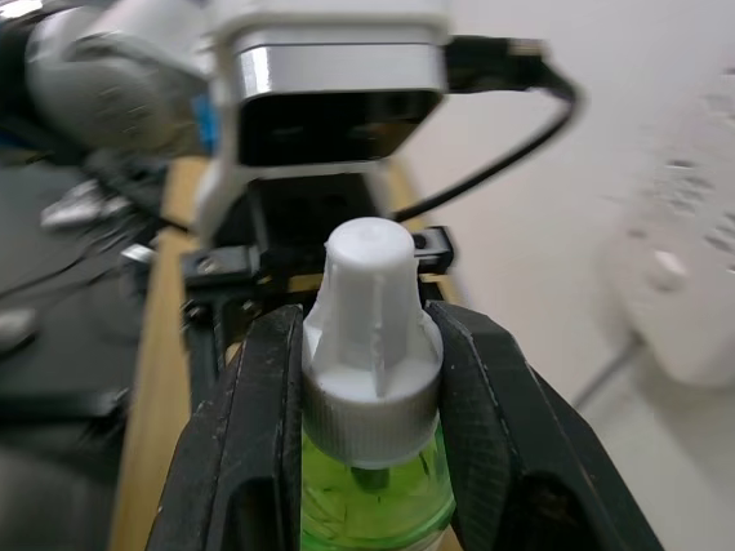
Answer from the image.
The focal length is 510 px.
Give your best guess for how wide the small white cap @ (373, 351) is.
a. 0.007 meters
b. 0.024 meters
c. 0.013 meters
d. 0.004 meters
b

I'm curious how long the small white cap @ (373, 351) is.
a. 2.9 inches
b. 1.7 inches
b

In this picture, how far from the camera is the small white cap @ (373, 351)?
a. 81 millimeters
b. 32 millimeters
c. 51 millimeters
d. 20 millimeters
a

